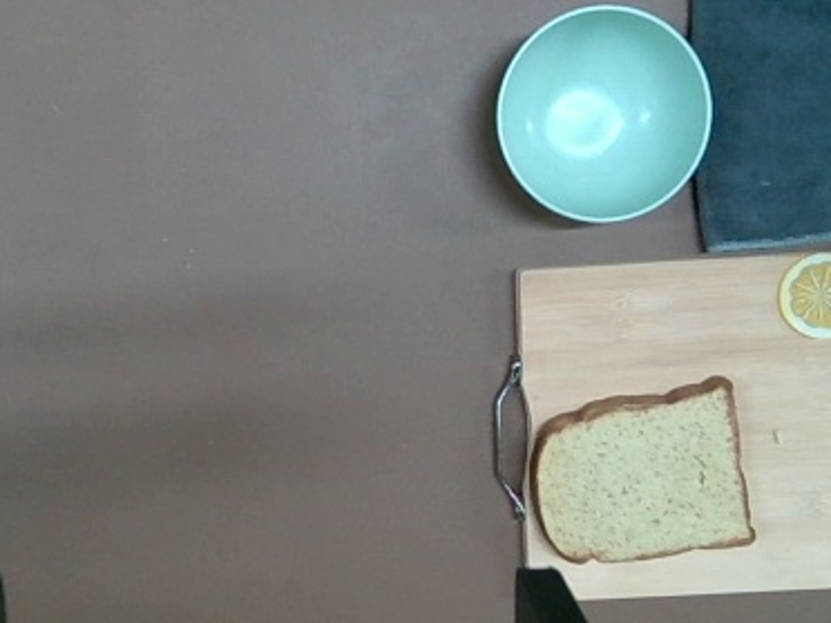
**Question:** Is it false that the cutting board seen at (655, 327) sits left of the photo's centre?
**Answer:** Yes

**Question:** If you cut the photo in half but wanted to keep the cutting board seen at (655, 327), which half would you keep, left or right?
**Answer:** Right

